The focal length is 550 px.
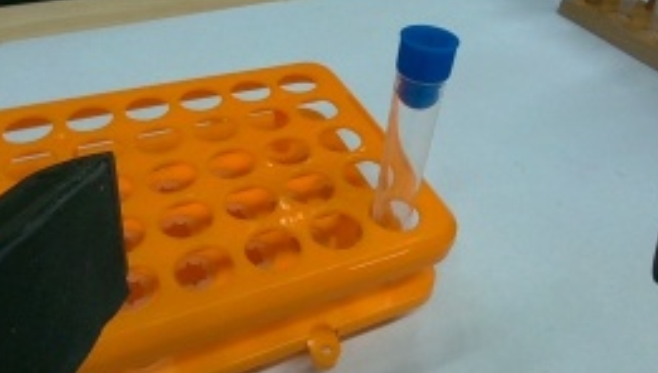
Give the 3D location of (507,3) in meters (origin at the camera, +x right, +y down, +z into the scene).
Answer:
(0.152, -0.155, 0.452)

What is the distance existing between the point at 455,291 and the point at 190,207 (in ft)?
0.376

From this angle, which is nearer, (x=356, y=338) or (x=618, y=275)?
(x=356, y=338)

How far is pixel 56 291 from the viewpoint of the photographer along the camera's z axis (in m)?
0.071

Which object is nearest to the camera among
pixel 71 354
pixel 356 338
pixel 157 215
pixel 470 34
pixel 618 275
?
pixel 71 354

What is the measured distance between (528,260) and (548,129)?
4.34 inches

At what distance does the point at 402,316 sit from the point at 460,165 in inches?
4.10

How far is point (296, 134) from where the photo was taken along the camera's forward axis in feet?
0.733

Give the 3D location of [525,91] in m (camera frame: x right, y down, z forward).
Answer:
(0.128, -0.062, 0.352)

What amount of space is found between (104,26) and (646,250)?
384 millimetres

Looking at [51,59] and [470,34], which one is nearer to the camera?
[51,59]

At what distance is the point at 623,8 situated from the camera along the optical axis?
1.364 ft

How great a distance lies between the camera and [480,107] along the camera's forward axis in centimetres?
33.5

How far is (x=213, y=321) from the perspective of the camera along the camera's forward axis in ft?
0.537

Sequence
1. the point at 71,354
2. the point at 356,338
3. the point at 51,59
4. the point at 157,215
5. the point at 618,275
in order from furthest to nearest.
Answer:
the point at 51,59 > the point at 618,275 > the point at 356,338 > the point at 157,215 > the point at 71,354

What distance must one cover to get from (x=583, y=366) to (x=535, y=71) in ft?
0.738

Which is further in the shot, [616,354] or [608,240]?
[608,240]

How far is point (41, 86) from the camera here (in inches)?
12.31

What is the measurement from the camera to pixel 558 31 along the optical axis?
1.386 feet

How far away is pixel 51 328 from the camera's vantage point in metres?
0.071

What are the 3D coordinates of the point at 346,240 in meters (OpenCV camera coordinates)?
(0.006, 0.018, 0.188)

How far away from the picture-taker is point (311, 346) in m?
0.188

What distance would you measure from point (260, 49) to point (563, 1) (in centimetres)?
25.8
